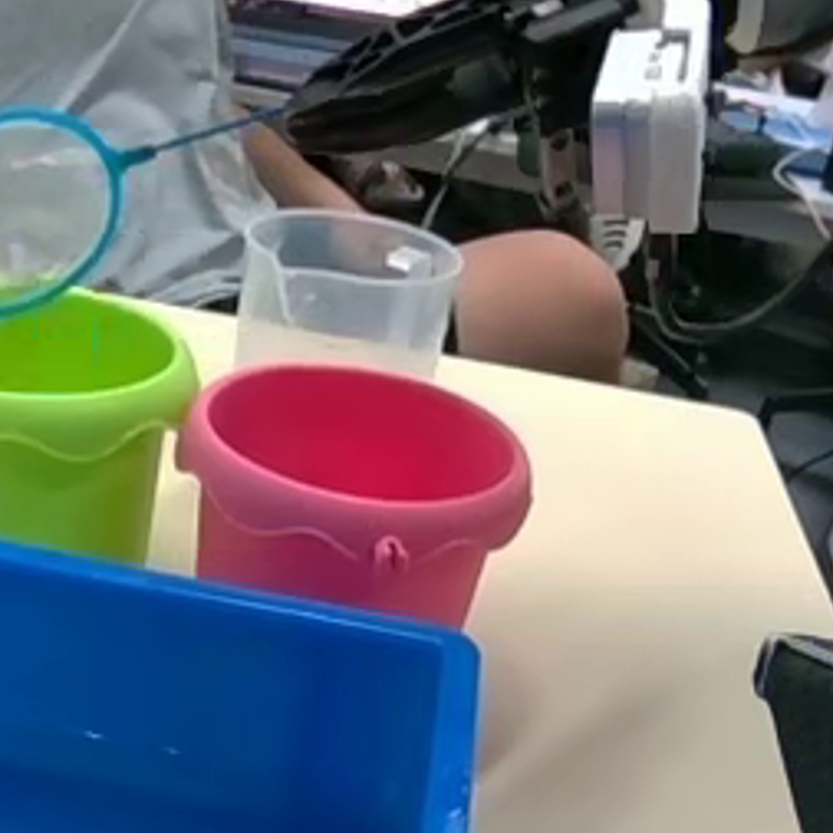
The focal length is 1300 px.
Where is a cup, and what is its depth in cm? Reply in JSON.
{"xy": [344, 288], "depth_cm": 53.4}
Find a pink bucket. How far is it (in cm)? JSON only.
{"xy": [321, 518], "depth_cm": 39.1}
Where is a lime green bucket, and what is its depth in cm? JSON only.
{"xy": [27, 419], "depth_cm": 41.7}
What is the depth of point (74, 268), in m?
0.450
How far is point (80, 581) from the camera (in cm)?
35.7
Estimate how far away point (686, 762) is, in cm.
44.2
